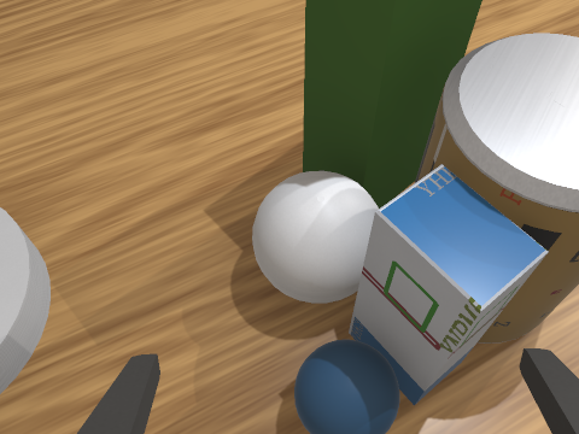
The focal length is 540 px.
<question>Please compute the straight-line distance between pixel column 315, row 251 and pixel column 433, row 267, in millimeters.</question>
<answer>65</answer>
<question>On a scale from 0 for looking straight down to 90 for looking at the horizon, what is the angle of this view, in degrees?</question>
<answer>33</answer>
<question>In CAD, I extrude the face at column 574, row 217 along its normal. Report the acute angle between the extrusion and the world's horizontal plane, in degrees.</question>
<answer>1</answer>
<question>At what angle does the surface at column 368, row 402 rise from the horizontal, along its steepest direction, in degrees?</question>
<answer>30</answer>
